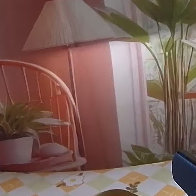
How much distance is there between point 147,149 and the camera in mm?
891

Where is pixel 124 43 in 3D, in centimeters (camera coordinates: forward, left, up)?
(76.1, -7.7, 15.4)

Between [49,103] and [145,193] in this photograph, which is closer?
[145,193]

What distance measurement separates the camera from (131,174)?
70.3cm

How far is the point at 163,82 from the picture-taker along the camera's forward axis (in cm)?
81.8

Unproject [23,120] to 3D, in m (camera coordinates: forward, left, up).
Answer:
(0.805, 0.227, -0.068)

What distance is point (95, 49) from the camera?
75.4 cm

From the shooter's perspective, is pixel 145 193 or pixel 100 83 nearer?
pixel 145 193

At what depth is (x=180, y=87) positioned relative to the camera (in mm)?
826

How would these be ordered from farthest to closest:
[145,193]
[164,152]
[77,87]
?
[164,152], [77,87], [145,193]

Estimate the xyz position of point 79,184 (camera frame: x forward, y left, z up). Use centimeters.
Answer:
(68.3, 4.8, -22.6)

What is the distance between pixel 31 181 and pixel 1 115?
0.221 m

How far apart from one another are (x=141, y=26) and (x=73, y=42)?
0.200 metres

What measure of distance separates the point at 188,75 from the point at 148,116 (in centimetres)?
18.2

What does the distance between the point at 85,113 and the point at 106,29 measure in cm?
26.0

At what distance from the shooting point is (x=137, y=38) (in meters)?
0.761

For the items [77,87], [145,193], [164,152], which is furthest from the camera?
[164,152]

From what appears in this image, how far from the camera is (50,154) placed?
862mm

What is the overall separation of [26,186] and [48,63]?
34.5 cm

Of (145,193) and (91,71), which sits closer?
(145,193)

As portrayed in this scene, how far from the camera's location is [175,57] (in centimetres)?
79.4

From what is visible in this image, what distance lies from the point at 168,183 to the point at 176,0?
50.6 centimetres

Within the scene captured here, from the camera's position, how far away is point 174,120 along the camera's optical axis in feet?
2.831
